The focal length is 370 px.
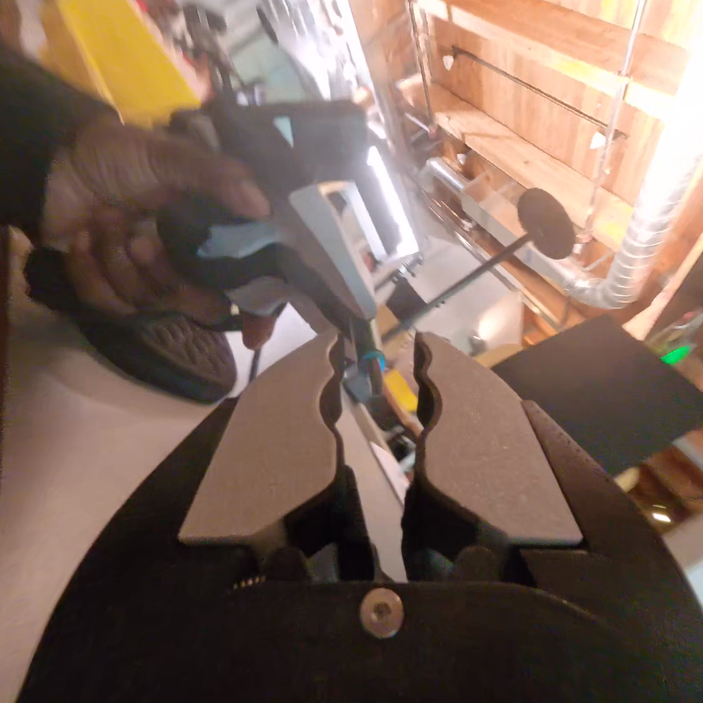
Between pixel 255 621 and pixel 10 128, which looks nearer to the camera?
pixel 255 621

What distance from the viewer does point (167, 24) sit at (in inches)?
54.63

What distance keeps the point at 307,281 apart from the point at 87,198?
10.3 centimetres

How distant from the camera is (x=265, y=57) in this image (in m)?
5.108

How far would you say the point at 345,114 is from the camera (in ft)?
0.724

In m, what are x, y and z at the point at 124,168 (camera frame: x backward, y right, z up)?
(-0.167, -0.094, 0.077)

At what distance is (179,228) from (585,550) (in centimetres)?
16.1

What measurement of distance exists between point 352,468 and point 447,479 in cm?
44.3

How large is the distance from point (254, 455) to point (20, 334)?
0.154m

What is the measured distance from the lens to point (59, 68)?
1.181ft

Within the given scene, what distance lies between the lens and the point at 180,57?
0.966 metres

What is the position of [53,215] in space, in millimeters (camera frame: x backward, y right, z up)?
(-178, -130, 60)

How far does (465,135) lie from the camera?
14.245ft

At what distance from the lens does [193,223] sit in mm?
149

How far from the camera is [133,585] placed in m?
0.058

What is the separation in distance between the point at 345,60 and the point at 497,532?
632.4 cm

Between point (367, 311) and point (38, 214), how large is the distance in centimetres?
16.1

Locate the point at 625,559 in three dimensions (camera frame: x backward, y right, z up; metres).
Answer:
(-0.056, 0.045, -0.034)

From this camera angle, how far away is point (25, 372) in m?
0.161
